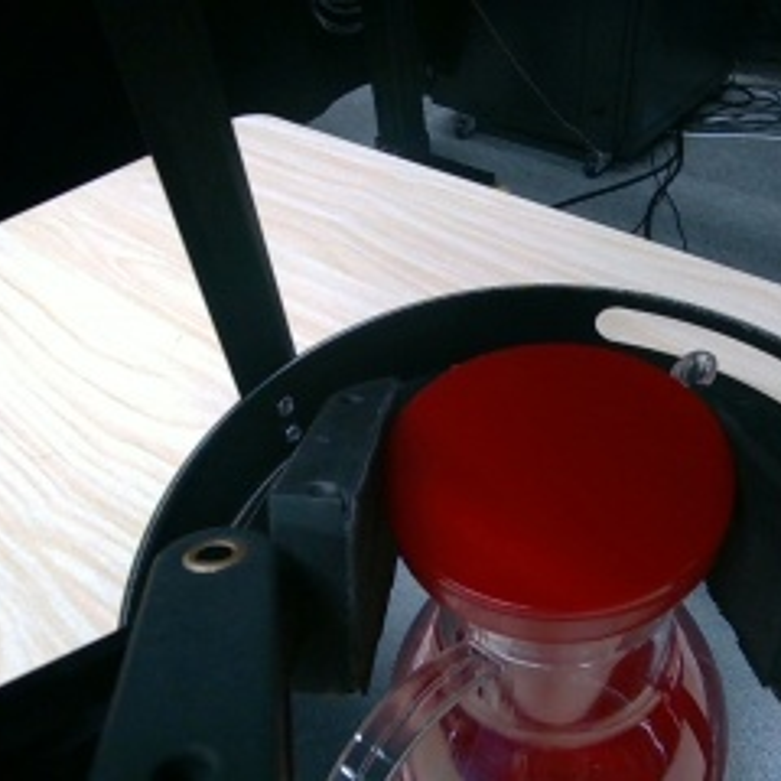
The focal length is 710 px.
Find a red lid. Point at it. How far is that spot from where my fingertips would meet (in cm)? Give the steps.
Where the fingertips would meet: pixel (536, 431), depth ≈ 11.2 cm
Red lid: pixel (561, 479), depth ≈ 8.1 cm
Ahead = object depth - fingertip depth = 8.1 - 11.2 = -3.1 cm
Right of the fingertips ≈ 0.0 cm
Down from the fingertips ≈ 0.4 cm
Total distance = sqrt(ahead^2 + right^2 + down^2) = sqrt((-3.1)^2 + 0.0^2 + 0.4^2) = 3.1 cm
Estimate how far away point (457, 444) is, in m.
0.085
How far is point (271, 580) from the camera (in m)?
0.065
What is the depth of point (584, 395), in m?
0.090
